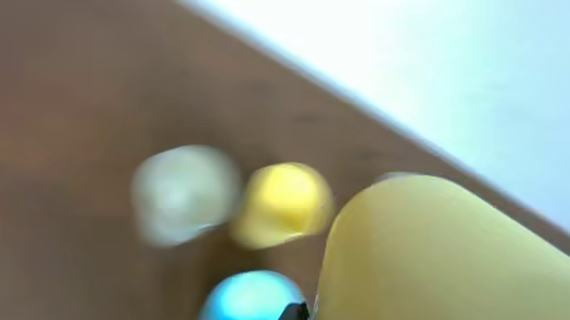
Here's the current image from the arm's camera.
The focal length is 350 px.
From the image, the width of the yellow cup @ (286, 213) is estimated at 81 mm.
